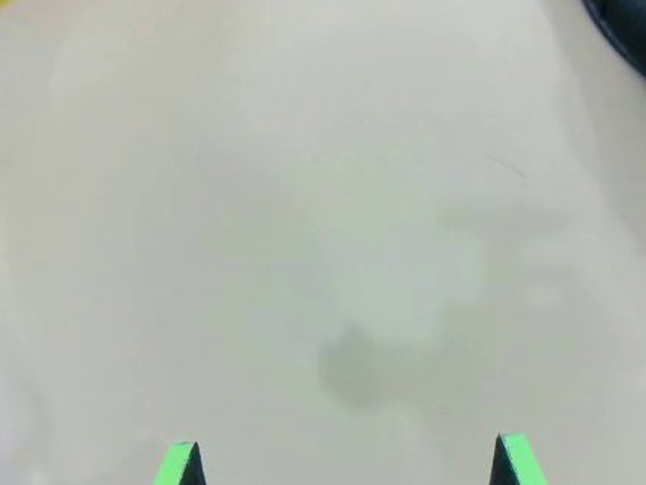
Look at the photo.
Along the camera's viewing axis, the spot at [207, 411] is 34.8cm out.
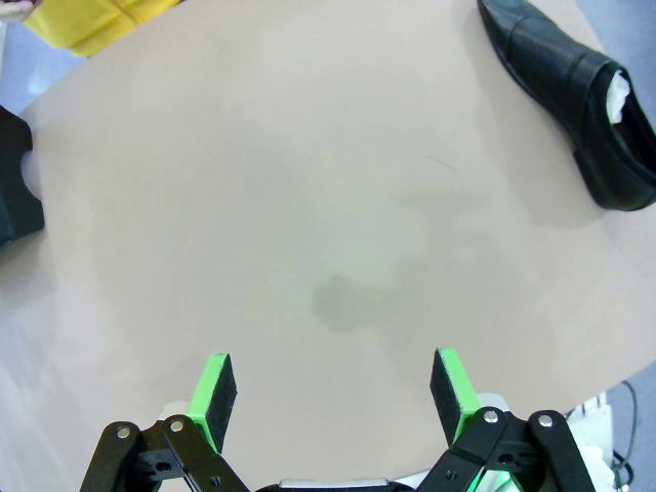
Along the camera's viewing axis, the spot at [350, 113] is 34.0cm out.
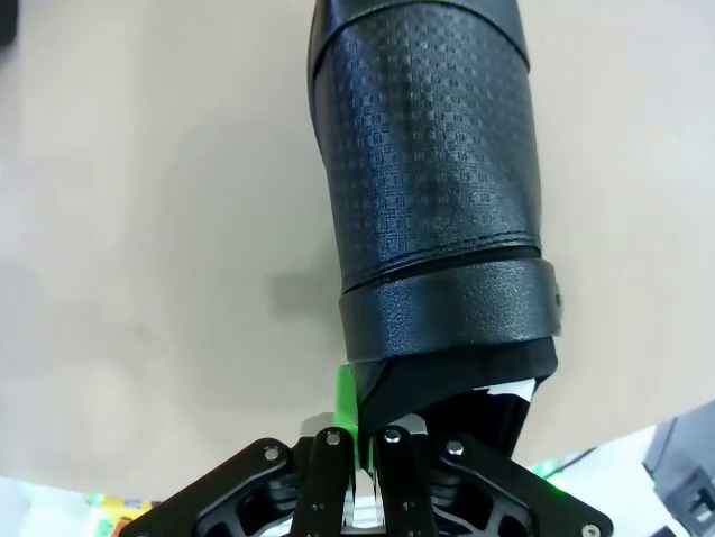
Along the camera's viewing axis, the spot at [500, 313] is 9.5cm out.
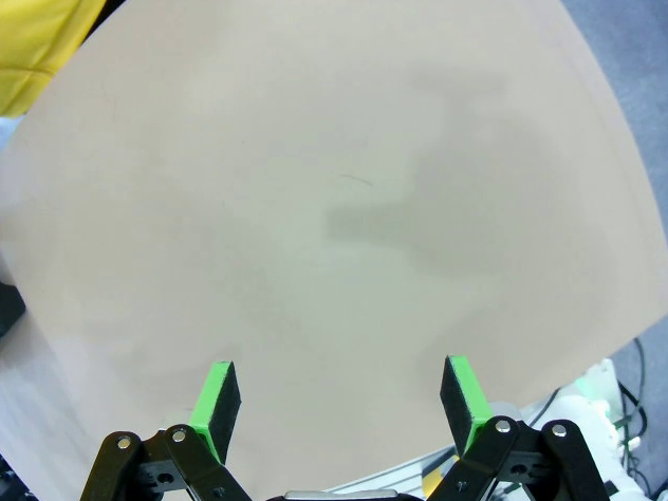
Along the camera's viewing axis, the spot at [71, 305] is 39.3cm out.
